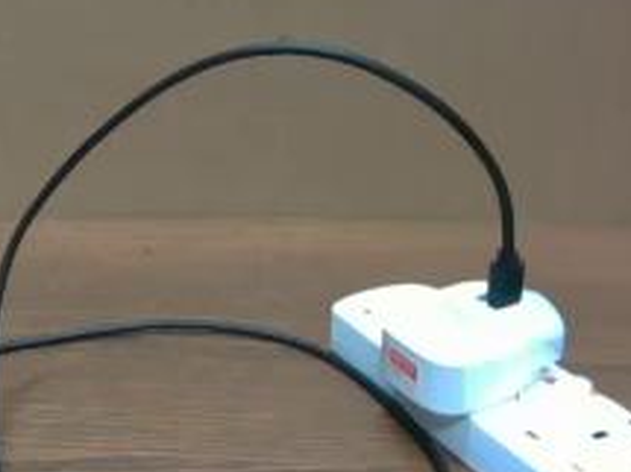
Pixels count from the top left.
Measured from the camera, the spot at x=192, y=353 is 481 mm away.
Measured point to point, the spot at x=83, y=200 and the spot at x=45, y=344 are 166 mm apart.
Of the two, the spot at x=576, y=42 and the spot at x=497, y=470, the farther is the spot at x=576, y=42.
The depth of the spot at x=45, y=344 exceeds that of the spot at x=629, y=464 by 99 mm.
